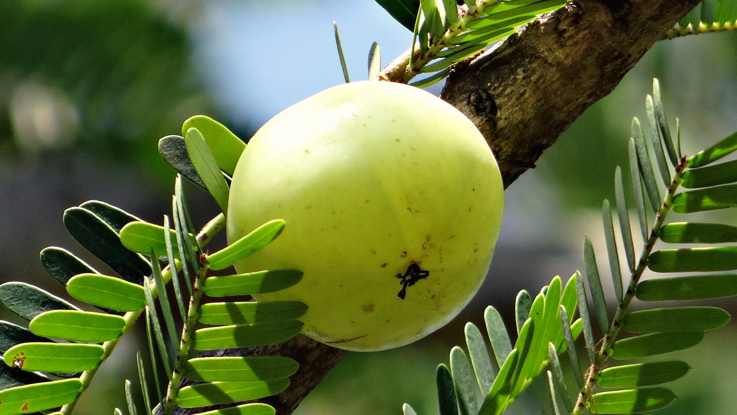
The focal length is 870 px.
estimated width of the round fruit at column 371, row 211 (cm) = 3.0
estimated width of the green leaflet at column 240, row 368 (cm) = 0.3
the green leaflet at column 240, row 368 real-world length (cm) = 1.3
